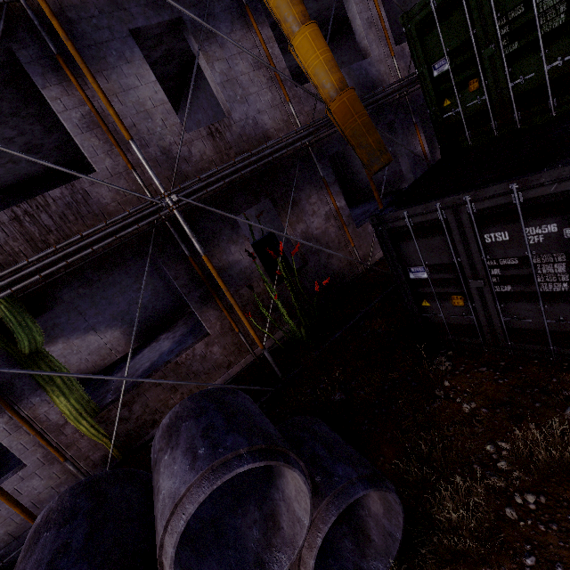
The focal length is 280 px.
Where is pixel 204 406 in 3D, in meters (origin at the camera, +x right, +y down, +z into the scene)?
(-0.80, 1.20, 2.82)

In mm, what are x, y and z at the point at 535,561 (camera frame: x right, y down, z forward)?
(2158, 2380, 2453)

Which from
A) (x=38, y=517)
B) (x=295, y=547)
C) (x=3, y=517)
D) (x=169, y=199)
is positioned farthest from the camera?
(x=3, y=517)

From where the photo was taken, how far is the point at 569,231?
2977 mm

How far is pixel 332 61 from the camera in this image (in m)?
3.98

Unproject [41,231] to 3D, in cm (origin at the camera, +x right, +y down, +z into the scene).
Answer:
(-439, -97, 514)

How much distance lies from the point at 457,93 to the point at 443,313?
3.98 metres

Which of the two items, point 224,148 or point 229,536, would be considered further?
point 224,148

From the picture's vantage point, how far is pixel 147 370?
32.0 ft

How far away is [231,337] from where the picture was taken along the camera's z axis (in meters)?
6.90

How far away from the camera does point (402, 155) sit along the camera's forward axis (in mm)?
9211

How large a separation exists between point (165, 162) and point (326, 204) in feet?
13.5

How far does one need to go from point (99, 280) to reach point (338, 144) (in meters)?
6.80

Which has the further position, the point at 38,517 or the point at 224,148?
the point at 224,148

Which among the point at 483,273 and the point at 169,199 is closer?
the point at 483,273

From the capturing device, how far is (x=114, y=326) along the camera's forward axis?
12734mm

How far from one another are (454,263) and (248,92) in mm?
5927

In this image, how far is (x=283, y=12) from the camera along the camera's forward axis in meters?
3.91

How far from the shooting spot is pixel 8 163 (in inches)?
354

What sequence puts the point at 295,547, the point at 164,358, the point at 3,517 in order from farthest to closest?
the point at 164,358
the point at 3,517
the point at 295,547

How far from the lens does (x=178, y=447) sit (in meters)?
2.42

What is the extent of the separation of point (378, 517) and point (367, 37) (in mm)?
10838

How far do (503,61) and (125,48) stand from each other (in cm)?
666
